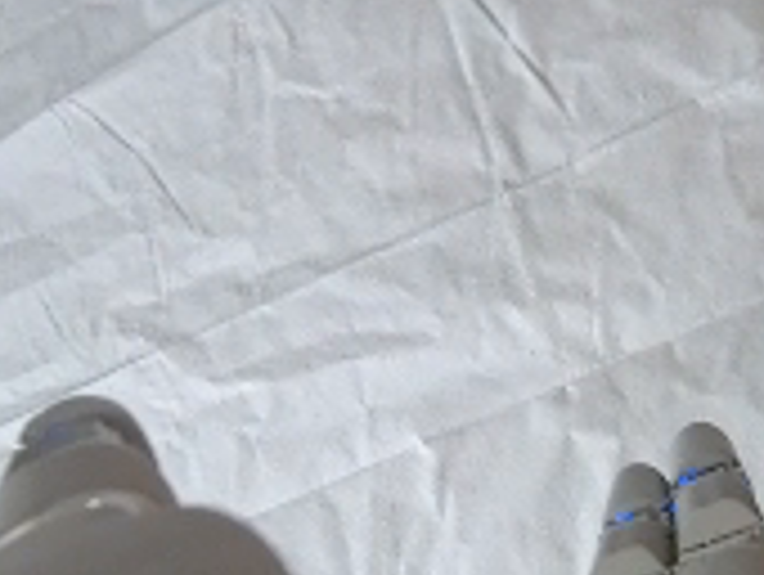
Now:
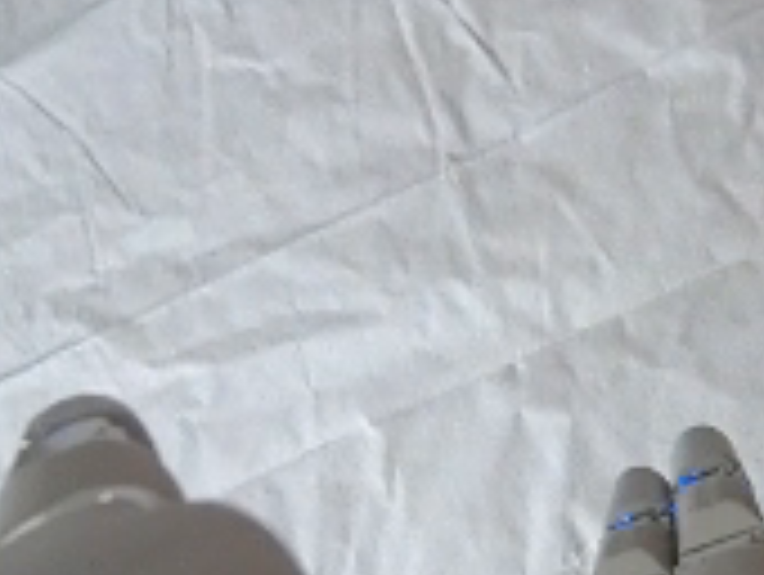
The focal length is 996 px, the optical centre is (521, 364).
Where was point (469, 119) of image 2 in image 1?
[524, 146]
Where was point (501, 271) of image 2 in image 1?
[552, 295]
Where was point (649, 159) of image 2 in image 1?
[701, 188]
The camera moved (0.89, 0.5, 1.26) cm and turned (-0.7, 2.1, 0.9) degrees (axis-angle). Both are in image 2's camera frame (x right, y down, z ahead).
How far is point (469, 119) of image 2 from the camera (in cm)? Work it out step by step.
Match in image 1: (524, 146)
Lens distortion: small, but non-square pixels can throw off triangulation
Depth ≈ 60.4 cm
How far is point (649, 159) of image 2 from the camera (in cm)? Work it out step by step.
Match in image 1: (701, 188)
Lens distortion: small, but non-square pixels can throw off triangulation
Depth ≈ 57.0 cm
